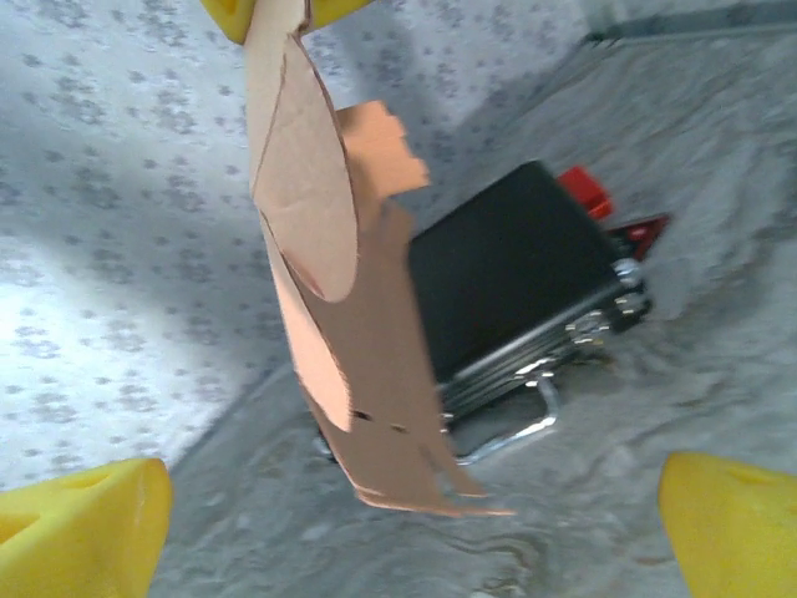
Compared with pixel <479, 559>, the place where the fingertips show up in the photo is higher.
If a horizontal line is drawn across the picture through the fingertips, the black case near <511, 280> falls above it.
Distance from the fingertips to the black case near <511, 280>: 33 cm.
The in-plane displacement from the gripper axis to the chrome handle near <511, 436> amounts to 8 cm to the right and 19 cm down.
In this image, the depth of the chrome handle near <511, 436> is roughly 38 cm.
